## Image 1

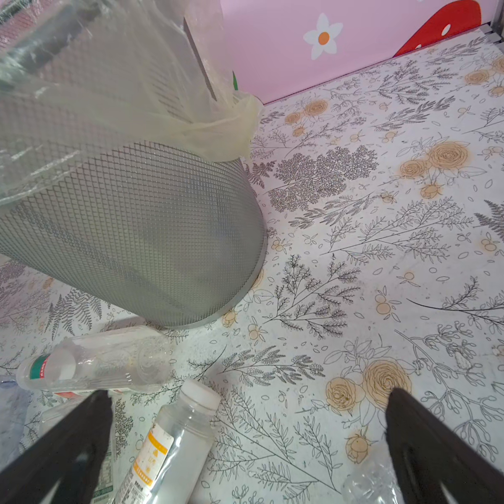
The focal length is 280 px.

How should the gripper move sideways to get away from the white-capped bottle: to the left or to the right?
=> Right
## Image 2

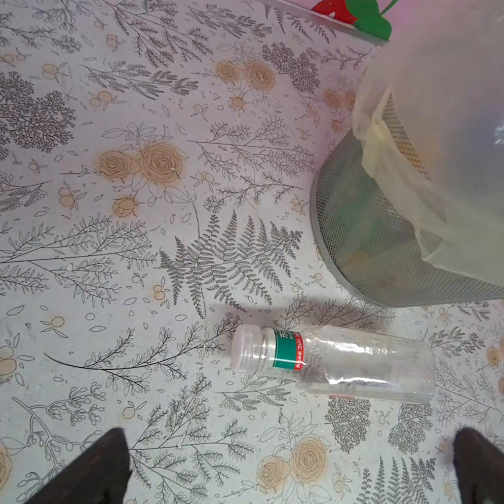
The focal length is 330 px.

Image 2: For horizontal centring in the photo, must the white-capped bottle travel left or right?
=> Left
